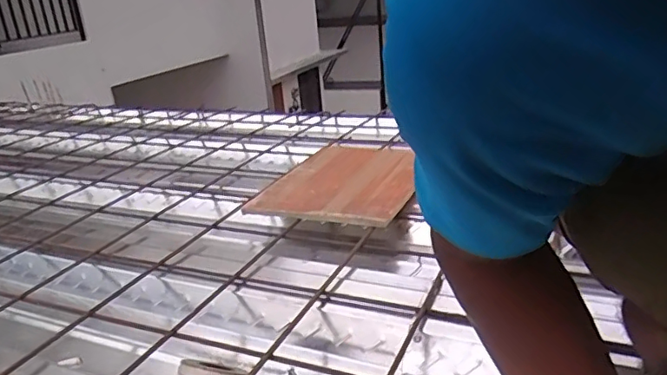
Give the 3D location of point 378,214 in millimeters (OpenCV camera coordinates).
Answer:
(82, 50, 994)

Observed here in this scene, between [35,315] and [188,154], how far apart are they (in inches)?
31.77

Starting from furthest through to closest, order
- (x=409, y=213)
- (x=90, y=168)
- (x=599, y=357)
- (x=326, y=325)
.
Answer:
(x=90, y=168)
(x=409, y=213)
(x=326, y=325)
(x=599, y=357)

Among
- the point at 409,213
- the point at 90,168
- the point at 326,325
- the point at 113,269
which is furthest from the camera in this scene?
the point at 90,168

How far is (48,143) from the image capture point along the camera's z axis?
6.138 feet

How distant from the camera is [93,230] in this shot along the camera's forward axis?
1.164m

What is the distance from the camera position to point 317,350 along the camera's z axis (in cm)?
76.1

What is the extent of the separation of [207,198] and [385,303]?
0.647 meters

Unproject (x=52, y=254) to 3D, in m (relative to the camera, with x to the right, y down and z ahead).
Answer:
(-0.542, 0.130, 1.046)

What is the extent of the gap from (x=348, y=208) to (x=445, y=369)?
0.415m

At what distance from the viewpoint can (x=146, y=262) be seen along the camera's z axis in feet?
3.045

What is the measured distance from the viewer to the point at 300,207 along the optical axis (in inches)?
41.93

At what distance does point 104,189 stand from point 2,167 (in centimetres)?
45.1

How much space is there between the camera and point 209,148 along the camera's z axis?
5.412 ft

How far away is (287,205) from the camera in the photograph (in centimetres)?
108.9

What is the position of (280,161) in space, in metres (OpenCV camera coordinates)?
(-0.160, -0.081, 1.650)

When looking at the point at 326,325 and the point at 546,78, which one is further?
the point at 326,325

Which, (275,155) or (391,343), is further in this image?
(275,155)

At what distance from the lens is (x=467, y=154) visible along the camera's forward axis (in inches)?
10.00

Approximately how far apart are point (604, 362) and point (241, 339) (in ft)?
1.827

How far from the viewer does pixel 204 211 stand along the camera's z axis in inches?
50.97

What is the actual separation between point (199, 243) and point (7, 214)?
0.558 metres
